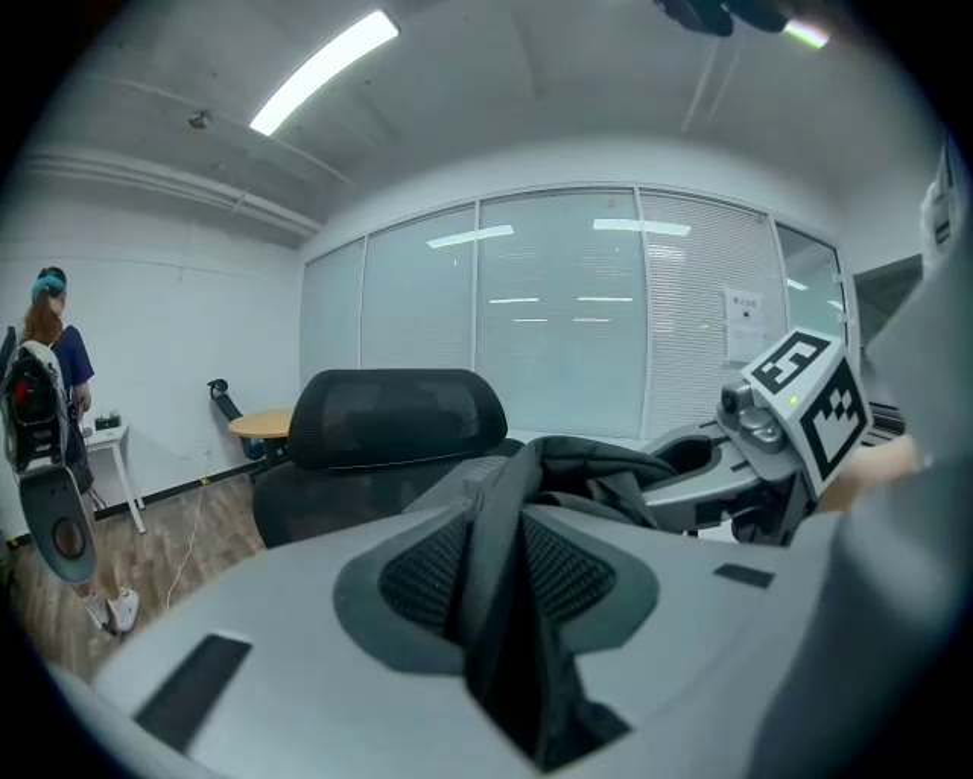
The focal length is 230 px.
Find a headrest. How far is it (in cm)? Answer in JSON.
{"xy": [411, 414], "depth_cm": 38.4}
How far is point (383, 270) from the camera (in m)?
1.689
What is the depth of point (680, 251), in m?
1.026
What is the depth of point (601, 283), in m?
1.209
